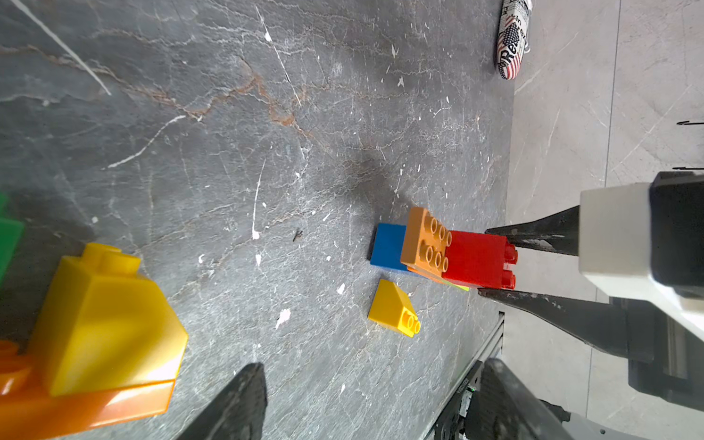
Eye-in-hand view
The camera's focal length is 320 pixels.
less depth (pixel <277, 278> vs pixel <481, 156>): pixel <277, 278>
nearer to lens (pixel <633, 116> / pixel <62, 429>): pixel <62, 429>
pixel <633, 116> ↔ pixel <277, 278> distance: 29.1in
